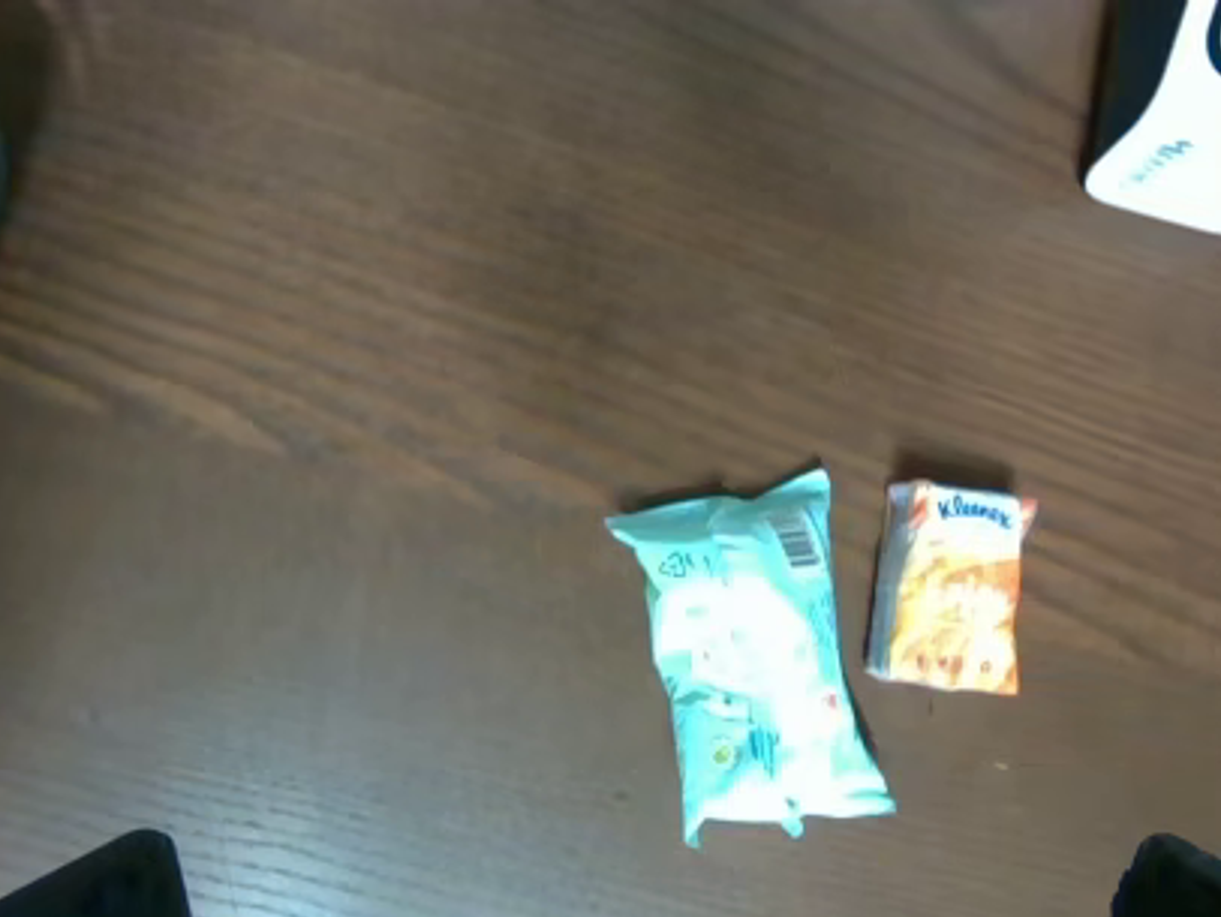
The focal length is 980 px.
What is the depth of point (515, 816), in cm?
35.0
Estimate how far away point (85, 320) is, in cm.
33.4
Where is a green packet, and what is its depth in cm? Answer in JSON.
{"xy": [735, 554], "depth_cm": 33.5}
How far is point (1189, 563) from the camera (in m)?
0.403
